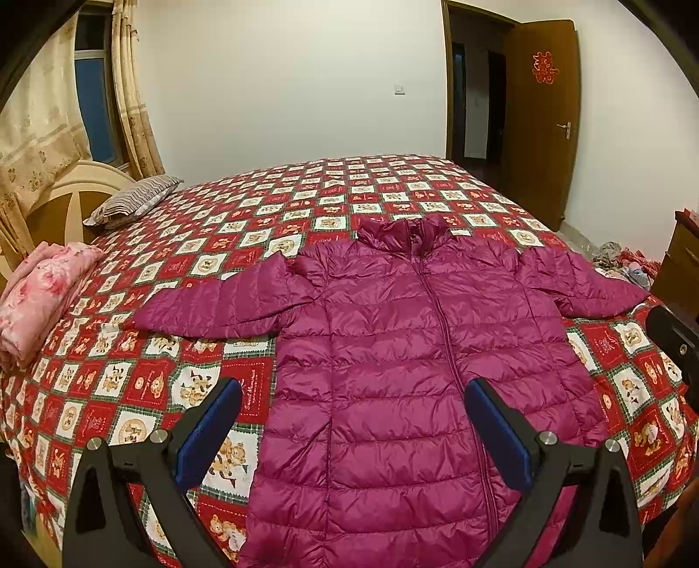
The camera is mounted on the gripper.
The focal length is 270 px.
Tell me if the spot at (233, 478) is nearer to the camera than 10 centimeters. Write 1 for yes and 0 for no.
0
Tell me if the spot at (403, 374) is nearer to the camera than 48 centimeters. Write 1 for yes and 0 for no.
1
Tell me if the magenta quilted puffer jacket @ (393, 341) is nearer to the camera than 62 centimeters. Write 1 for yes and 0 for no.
1
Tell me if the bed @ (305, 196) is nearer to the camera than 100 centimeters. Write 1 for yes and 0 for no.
1
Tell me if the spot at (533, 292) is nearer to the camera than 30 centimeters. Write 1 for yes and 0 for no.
0
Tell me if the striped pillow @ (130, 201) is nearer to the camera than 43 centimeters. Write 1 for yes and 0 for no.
0
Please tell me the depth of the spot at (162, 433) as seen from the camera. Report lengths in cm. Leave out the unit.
6.2
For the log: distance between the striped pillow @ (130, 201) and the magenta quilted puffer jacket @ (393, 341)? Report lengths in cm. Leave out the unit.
139.7
